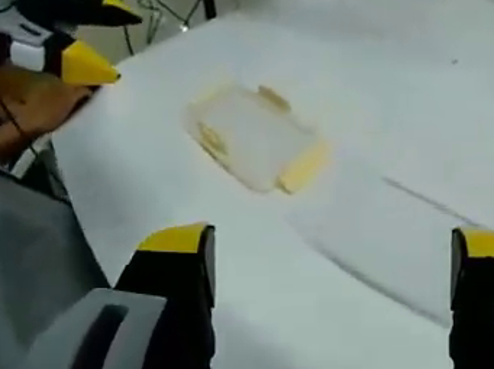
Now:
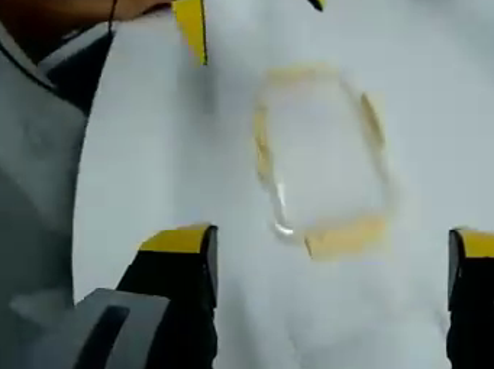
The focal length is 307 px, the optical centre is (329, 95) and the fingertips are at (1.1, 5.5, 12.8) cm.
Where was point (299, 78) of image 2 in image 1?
[215, 99]
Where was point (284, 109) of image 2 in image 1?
[218, 116]
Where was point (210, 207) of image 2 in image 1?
[198, 210]
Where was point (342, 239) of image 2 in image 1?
[299, 171]
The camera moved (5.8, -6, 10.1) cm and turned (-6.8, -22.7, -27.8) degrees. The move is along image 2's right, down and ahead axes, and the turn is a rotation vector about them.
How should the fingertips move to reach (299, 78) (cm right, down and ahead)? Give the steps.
Same point in image 1: (215, 99)
Lens distortion: too large to triangulate
Depth ≈ 33.1 cm
Right of the camera = (x - centre x) * depth / focal length = (299 - 329) * 33.1 / 307 = -3.2 cm
Down from the camera = (y - centre y) * depth / focal length = (78 - 95) * 33.1 / 307 = -1.8 cm
Offset = (right, down, depth) - fingertips = (-3.2, -1.8, 33.1) - (1.1, 5.5, 12.8) = (-4.3, -7.3, 20.3) cm
Between the fingers? no
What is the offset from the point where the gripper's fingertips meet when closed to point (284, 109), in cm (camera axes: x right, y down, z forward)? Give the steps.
Same point in image 1: (218, 116)
Lens distortion: too large to triangulate
Depth ≈ 29.9 cm
Right of the camera = (x - centre x) * depth / focal length = (284 - 329) * 29.9 / 307 = -4.4 cm
Down from the camera = (y - centre y) * depth / focal length = (109 - 95) * 29.9 / 307 = 1.4 cm
Offset = (right, down, depth) - fingertips = (-4.4, 1.4, 29.9) - (1.1, 5.5, 12.8) = (-5.5, -4.1, 17.1) cm
Between the fingers? no
